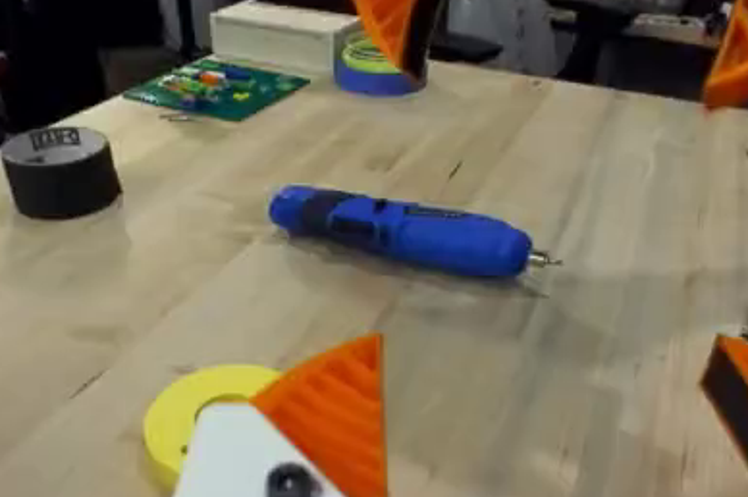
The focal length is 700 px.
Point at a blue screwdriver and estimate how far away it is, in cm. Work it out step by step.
Location: (398, 232)
Edge pixels: (268, 210), (545, 258)
Apparent size = sqrt((545 - 268)^2 + (258 - 210)^2) = 281 px
True size: about 22.5 cm
Distance = focal length * true size / apparent size = 700 * 22.5 / 281 = 56.0 cm
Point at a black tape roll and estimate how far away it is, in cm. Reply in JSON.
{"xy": [60, 170], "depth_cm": 57.1}
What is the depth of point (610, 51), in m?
1.844
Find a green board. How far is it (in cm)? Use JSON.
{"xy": [214, 85], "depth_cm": 86.9}
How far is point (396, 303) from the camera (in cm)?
50.6
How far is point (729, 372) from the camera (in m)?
0.184
